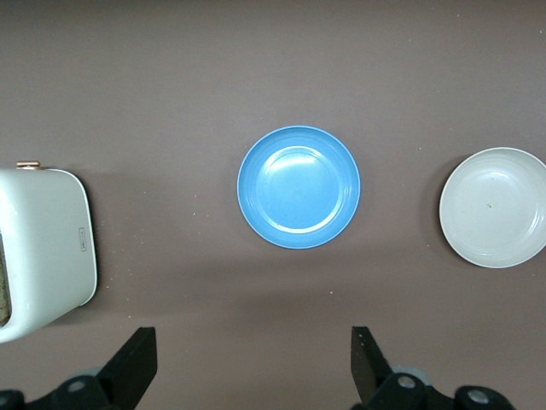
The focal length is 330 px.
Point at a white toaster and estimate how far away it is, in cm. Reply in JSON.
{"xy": [48, 262], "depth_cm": 44.0}
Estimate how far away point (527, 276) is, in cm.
56.4
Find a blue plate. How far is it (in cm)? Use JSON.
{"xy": [299, 181], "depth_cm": 54.6}
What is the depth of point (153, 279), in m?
0.568
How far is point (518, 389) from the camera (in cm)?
57.8
